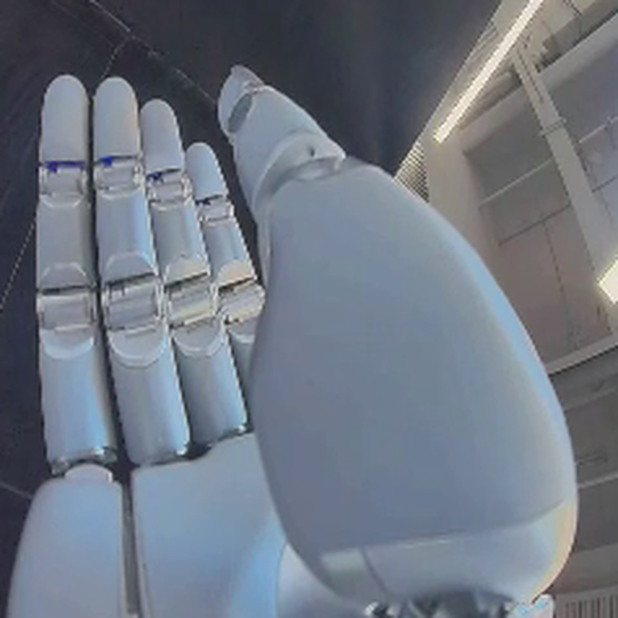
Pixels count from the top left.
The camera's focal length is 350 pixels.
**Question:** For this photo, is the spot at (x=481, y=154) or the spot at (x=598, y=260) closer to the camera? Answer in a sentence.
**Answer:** The spot at (x=598, y=260) sits closer.

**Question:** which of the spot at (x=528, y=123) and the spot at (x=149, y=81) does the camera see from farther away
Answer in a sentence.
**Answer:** My answer is the spot at (x=528, y=123).

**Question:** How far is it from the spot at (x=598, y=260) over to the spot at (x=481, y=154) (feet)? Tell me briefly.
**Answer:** Around 4.6 feet, point to point.

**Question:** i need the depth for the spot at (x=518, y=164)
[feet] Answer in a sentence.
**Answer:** I'd estimate 8.2 feet.

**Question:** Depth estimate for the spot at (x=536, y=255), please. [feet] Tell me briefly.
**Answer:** Close to 8.1 feet.

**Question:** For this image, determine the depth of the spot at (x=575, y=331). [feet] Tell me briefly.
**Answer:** Somewhere near 7.1 feet.

